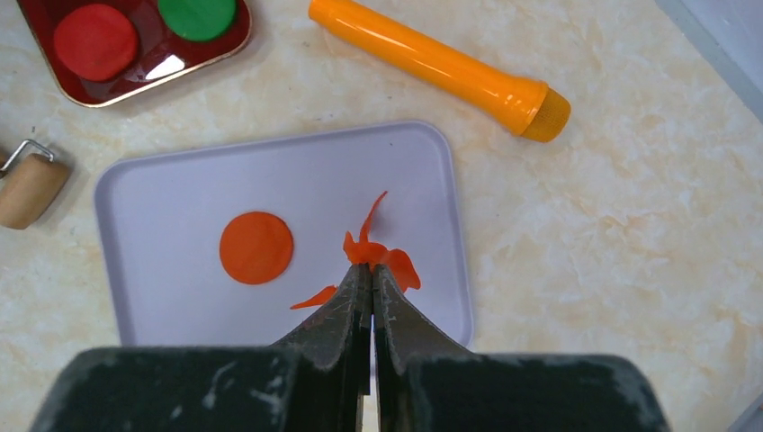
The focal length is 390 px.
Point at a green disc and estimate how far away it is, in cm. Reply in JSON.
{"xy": [200, 18], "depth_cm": 32.7}
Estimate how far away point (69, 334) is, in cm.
34.0
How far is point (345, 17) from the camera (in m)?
0.319
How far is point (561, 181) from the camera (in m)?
0.364
